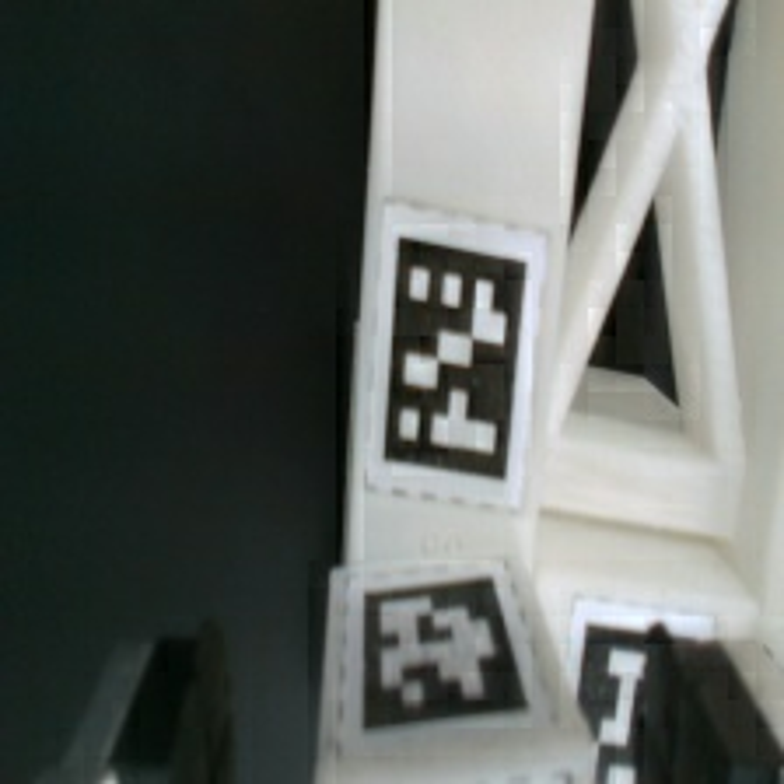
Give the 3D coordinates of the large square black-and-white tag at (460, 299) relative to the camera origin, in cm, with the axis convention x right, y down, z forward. 0.9, -0.7, 8.2
